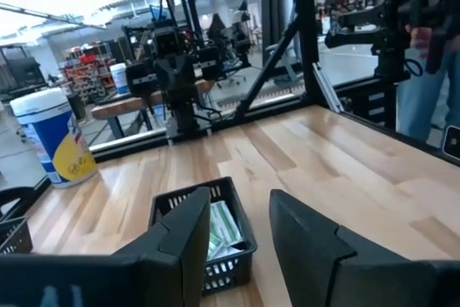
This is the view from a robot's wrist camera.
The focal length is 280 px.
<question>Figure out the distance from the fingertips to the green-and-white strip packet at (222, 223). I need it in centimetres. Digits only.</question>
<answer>24.4</answer>
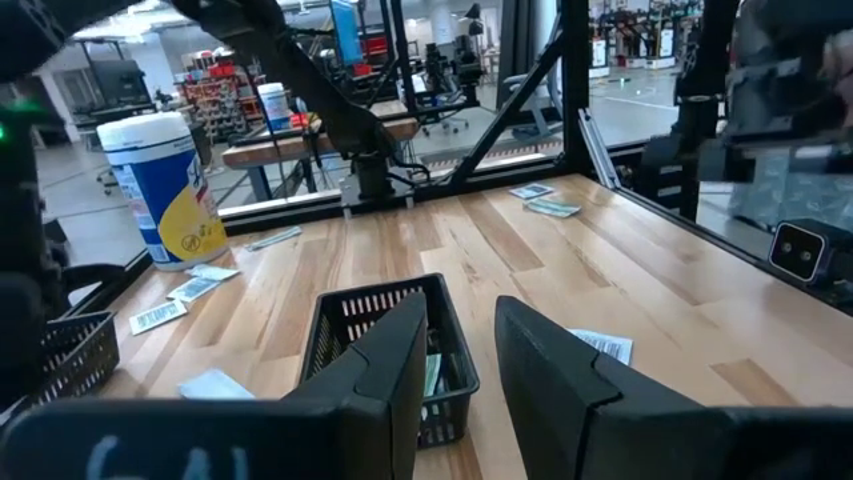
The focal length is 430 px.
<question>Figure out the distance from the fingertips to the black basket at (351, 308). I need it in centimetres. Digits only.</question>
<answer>28.9</answer>
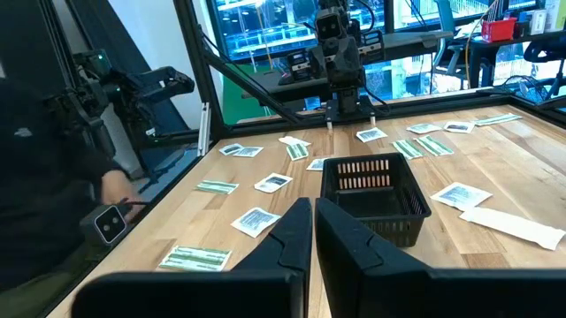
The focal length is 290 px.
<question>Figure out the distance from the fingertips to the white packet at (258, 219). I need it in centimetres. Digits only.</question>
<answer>32.1</answer>
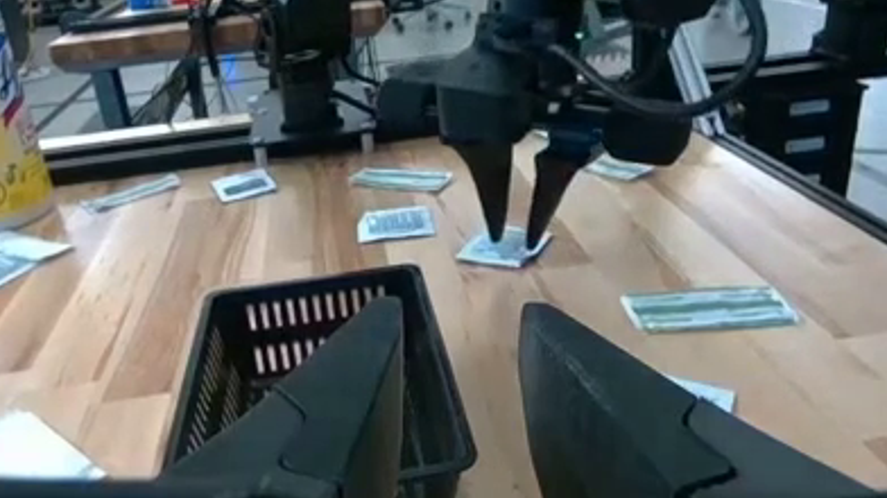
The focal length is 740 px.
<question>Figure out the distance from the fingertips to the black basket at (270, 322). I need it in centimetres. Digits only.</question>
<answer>28.9</answer>
